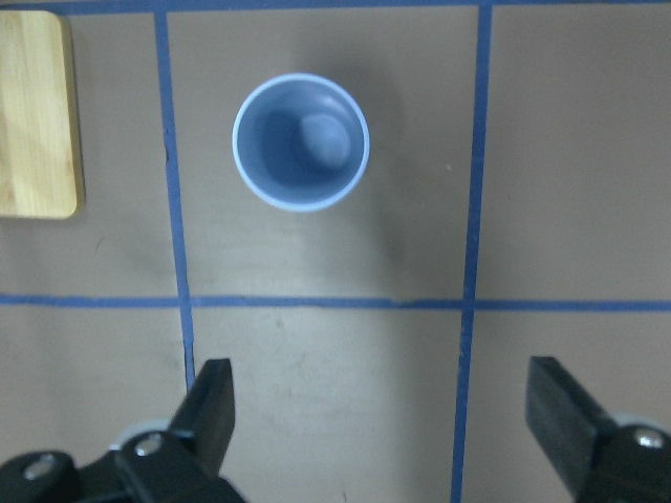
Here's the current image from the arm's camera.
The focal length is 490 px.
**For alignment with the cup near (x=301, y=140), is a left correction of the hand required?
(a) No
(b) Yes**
(b)

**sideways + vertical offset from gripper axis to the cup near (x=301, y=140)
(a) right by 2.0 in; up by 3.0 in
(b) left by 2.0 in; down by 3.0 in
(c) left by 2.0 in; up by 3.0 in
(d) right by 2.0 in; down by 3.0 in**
(c)

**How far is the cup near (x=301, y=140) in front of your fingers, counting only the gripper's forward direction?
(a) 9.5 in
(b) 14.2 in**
(a)

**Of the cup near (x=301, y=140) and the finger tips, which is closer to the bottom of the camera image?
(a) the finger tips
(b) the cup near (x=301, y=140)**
(a)

